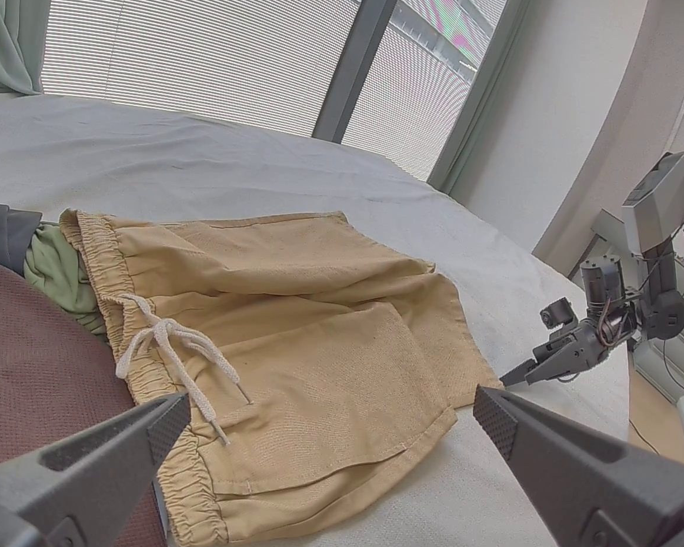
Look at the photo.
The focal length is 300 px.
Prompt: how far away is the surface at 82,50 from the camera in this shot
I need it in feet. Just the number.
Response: 2.1

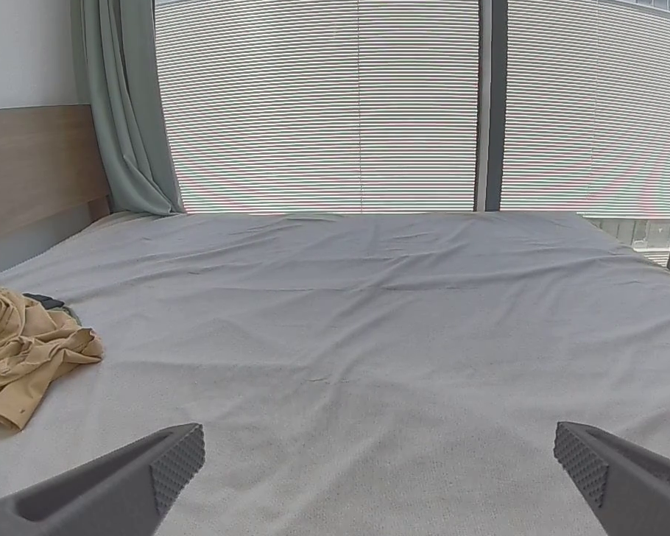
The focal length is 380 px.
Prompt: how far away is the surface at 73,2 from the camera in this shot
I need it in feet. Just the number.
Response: 4.0

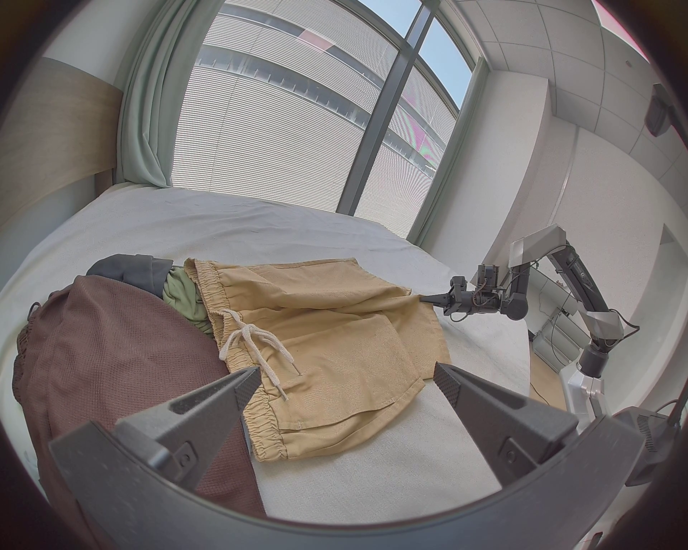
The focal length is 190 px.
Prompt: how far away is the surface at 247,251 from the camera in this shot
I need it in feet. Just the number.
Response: 1.4

